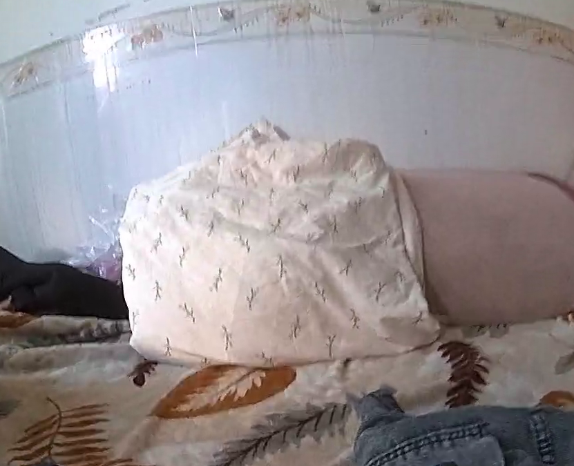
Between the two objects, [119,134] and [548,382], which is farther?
[119,134]

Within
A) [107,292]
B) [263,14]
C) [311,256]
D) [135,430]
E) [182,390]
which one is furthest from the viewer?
[263,14]

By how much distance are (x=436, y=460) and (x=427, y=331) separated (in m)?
0.27

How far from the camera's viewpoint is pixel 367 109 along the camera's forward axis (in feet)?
2.71

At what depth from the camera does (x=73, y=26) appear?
0.78 m

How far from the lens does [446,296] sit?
1.848ft

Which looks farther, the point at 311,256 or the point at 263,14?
the point at 263,14

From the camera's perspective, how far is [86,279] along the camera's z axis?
553 millimetres

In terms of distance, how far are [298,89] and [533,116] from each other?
0.52 meters

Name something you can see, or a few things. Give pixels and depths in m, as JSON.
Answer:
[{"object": "cream pillow", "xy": [270, 255], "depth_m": 0.476}, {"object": "pink bolster", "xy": [506, 246], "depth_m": 0.582}, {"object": "leaf-print bedspread", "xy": [126, 419], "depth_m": 0.363}]

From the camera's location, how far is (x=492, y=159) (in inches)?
33.15

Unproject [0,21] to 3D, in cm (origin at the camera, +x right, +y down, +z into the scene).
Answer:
(-64.1, -56.7, 76.2)

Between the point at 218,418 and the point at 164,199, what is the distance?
1.023 ft

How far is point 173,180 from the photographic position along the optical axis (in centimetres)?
59.9

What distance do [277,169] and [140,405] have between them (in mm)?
354

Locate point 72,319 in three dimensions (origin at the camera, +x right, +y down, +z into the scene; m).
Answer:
(-0.289, 0.106, 0.514)

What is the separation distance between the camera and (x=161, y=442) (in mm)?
327

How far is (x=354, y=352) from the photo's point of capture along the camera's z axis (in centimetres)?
47.0
